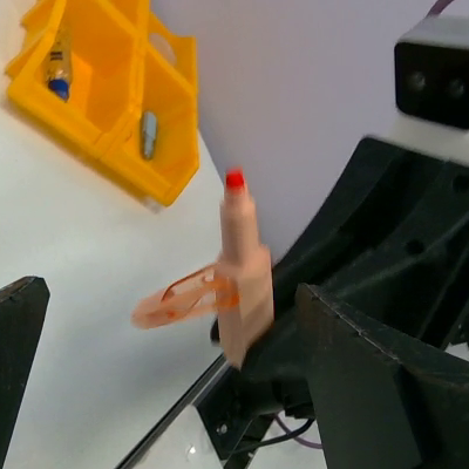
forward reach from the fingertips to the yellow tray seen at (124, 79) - 406 millimeters
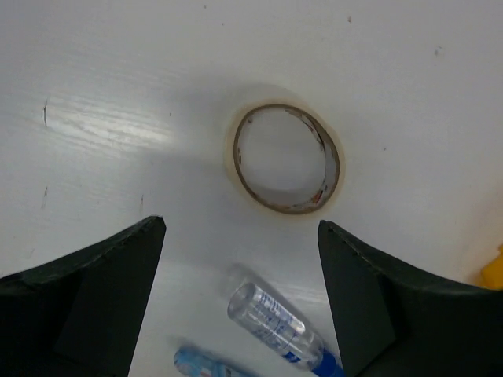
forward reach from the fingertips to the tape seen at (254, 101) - 114 millimeters
